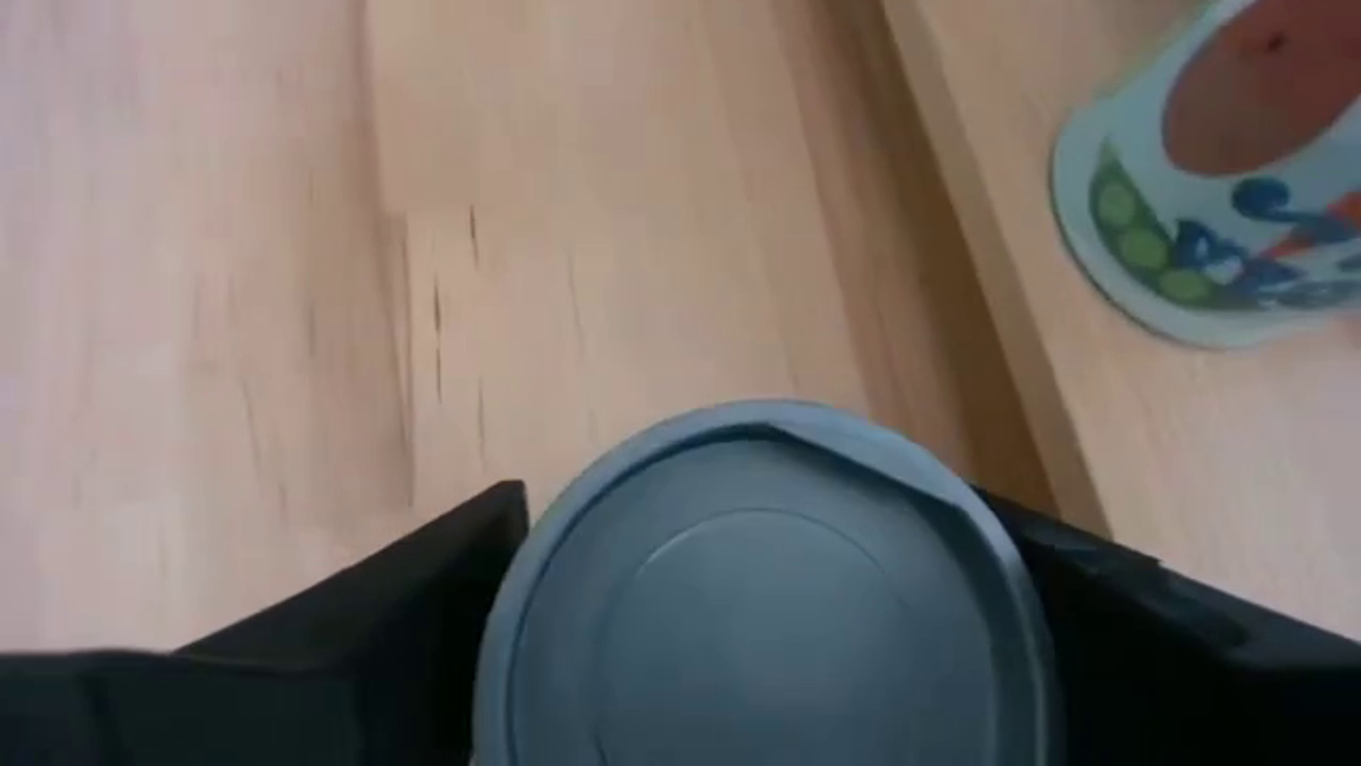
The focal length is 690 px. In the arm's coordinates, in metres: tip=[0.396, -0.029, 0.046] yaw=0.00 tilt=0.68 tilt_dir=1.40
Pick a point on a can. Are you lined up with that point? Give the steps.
Can: pixel (760, 586)
Spot straight below the gripper: (742, 502)
Gap right in the image ≈ -0.005 m (as if seen from straight overhead; perspective puts the point's pixel right of the landing spot)
Gap up in the image ≈ -0.014 m
Image right, in the arm's axes = (cos(yaw), sin(yaw)) = (cos(0.00), sin(0.00)) = (1.000, 0.000)
Image up, in the arm's axes = (-sin(yaw), cos(yaw)) = (0.000, 1.000)
Move = gap right × image right + gap up × image up = -0.005 × (1.000, 0.000) + (-0.014) × (0.000, 1.000) = (-0.005, -0.014) m
Target = tip + move = (0.396, -0.029) + (-0.005, -0.014) = (0.391, -0.043) m
Length of the move = √((-0.005)² + (-0.014)²) = 0.015 m
Lined up (within 0.02 m)? 0.015 < 0.02, so yes
